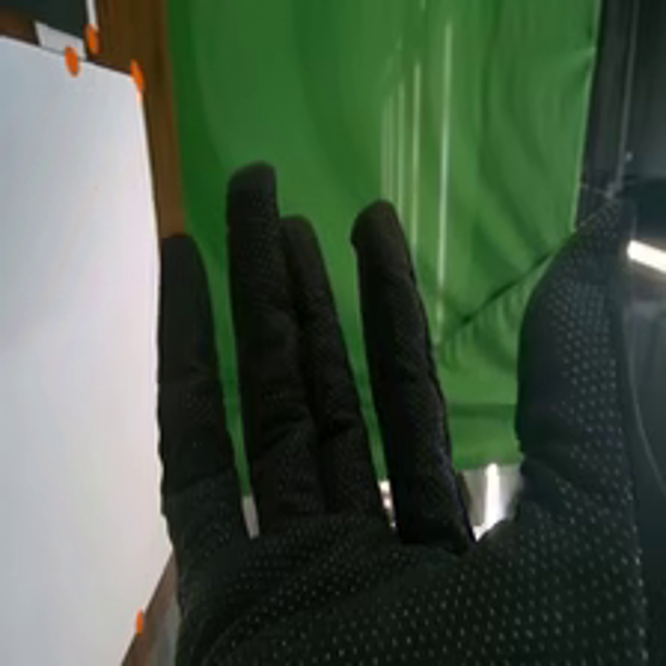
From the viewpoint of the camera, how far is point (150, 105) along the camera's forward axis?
15.80 inches

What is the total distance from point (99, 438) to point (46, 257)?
99 mm

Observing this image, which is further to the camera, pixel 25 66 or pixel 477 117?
pixel 477 117

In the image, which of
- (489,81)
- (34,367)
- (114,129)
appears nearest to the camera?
(34,367)

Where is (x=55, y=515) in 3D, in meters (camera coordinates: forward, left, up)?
(0.254, 0.215, -0.079)

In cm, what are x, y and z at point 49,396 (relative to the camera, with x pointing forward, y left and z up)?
(25.0, 21.6, -2.8)

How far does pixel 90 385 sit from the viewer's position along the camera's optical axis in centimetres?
29.1

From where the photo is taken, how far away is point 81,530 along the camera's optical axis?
0.28m

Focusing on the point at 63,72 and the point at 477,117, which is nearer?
the point at 63,72

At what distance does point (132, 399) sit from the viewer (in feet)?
1.14

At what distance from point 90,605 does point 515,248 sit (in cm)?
74.8

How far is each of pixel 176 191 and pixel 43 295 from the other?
0.833 feet

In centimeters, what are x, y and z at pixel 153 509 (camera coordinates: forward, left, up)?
(37.7, 20.7, -11.4)

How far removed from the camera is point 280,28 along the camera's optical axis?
0.64 meters

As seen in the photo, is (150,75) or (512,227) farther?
(512,227)

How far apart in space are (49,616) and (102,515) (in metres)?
0.06

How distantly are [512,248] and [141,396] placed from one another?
68.0 cm

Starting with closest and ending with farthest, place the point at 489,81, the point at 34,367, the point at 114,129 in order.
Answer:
the point at 34,367
the point at 114,129
the point at 489,81

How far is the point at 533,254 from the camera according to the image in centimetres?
69.4

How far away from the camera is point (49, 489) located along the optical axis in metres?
0.25

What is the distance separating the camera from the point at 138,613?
13.77 inches

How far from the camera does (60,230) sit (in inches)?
10.40

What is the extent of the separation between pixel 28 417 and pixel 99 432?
0.225 ft
